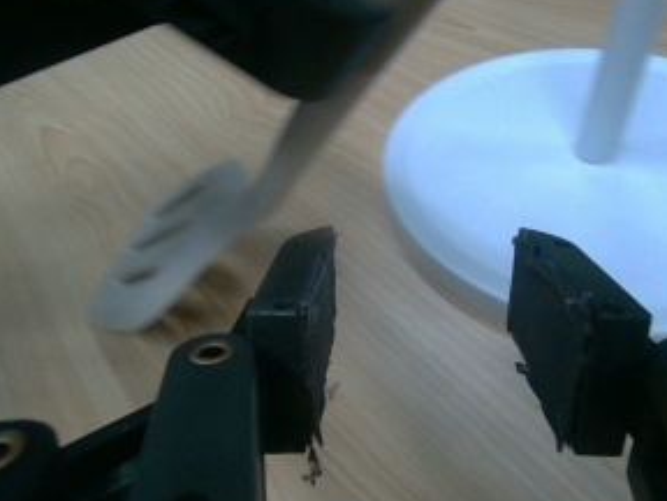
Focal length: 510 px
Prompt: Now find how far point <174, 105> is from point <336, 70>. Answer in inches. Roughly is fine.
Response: About 12 inches, straight-line.

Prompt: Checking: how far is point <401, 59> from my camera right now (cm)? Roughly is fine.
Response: It's 35 centimeters away.

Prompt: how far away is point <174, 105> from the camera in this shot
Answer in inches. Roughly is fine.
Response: I'd estimate 14 inches.

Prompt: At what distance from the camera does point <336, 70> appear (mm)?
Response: Roughly 88 millimeters.

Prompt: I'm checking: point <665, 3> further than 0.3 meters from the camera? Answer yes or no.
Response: no

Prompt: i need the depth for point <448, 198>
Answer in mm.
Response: Roughly 233 millimeters.

